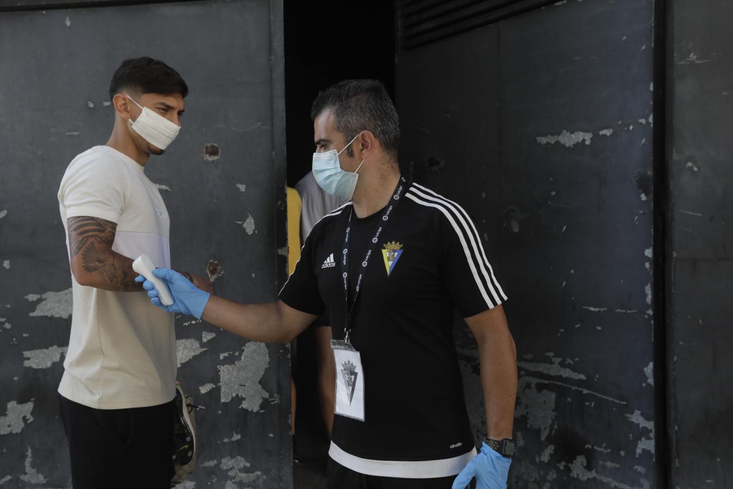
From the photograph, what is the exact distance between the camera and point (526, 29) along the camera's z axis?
3328mm

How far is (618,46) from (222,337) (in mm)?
2436

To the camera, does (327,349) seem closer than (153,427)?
No

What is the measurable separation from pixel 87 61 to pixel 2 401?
1863 mm

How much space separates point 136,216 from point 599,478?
2.47m

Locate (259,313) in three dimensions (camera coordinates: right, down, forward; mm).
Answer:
(-382, 246, 2281)

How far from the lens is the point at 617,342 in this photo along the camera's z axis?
9.96ft

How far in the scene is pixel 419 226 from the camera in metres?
1.87

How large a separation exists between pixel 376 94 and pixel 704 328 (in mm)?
1851

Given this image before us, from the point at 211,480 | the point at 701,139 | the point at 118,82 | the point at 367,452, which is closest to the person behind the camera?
the point at 367,452

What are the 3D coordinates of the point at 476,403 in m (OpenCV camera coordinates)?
(0.62, 0.90, 3.62)

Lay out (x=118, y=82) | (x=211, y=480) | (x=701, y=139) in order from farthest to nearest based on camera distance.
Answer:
(x=211, y=480)
(x=701, y=139)
(x=118, y=82)

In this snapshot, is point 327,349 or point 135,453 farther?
point 327,349

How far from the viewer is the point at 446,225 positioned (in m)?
1.85

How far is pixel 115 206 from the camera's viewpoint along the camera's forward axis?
1975 mm

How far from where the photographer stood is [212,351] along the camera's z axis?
11.1 ft

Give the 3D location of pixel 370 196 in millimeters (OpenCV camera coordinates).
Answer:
(13, -152, 2037)

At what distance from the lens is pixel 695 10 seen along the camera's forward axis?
9.16 feet

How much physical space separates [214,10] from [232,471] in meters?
2.43

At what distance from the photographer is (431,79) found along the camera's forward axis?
3.81m

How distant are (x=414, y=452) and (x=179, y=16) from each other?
2591 millimetres

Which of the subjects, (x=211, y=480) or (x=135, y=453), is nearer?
(x=135, y=453)

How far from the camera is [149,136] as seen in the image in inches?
88.4
